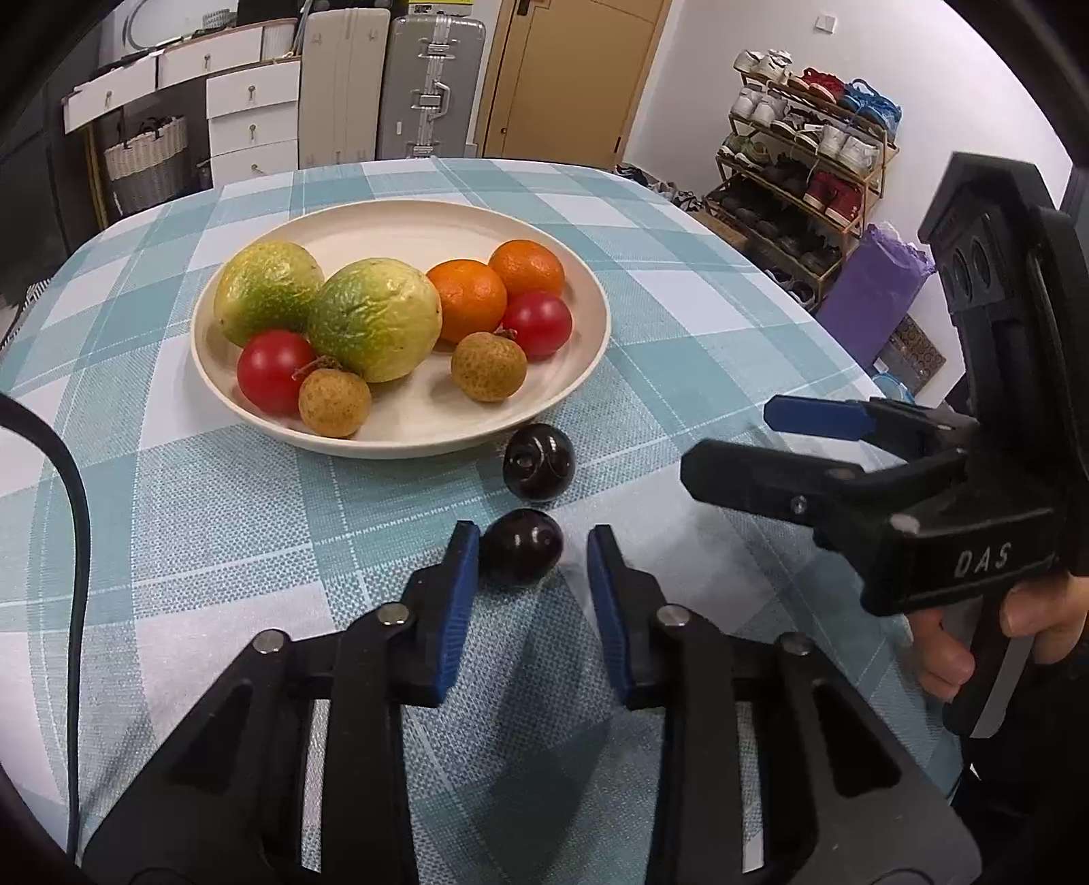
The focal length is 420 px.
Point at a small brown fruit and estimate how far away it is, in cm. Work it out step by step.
Position in the image: (485, 363)
Endpoints: (453, 356), (524, 380)
Apparent size = √((524 - 453)² + (380 - 356)²) = 75 px
Real size ≈ 3.3 cm
Distance from the camera = focal length · real size / apparent size = 420 · 3.3 / 75 = 18.5 cm
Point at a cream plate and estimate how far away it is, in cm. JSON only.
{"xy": [421, 416], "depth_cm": 18.5}
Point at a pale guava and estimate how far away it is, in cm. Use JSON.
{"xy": [376, 314], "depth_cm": 15.2}
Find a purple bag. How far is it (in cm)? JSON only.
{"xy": [875, 290], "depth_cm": 111.5}
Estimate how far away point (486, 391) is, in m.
0.182
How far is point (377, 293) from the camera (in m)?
0.151
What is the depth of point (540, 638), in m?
0.136
